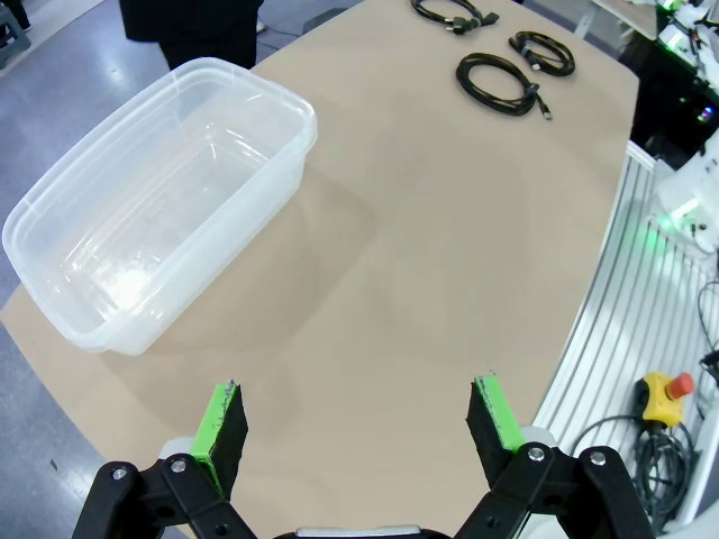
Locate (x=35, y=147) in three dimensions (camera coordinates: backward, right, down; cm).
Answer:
(-155.2, -167.6, -66.7)

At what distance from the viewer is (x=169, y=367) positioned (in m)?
0.387

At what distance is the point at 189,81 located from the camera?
0.433 meters

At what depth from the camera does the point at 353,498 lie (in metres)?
0.353

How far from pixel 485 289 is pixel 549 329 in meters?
0.094

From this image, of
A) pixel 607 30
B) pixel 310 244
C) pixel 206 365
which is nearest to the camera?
pixel 206 365

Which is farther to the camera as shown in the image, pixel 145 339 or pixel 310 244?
pixel 310 244

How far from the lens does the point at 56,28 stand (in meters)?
1.989

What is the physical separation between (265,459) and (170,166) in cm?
37.2

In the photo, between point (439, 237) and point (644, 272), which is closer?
point (439, 237)

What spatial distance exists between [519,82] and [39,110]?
2.417 metres

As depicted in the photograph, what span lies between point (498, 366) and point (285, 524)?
277mm

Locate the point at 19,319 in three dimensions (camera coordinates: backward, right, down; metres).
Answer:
(-0.381, -0.425, 0.054)

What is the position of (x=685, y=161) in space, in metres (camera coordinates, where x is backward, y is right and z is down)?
(-1.952, 2.124, -0.749)

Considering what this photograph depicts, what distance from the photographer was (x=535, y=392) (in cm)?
41.4

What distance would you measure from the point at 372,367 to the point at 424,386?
57 millimetres

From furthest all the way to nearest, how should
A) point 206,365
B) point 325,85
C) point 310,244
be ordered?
point 325,85 → point 310,244 → point 206,365

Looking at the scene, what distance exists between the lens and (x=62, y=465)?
1056 mm

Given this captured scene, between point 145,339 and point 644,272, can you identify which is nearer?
point 145,339

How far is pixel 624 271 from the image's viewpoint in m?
0.671

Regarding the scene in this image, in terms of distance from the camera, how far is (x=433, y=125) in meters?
0.562

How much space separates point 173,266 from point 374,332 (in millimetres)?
215

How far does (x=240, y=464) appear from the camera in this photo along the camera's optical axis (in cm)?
35.7
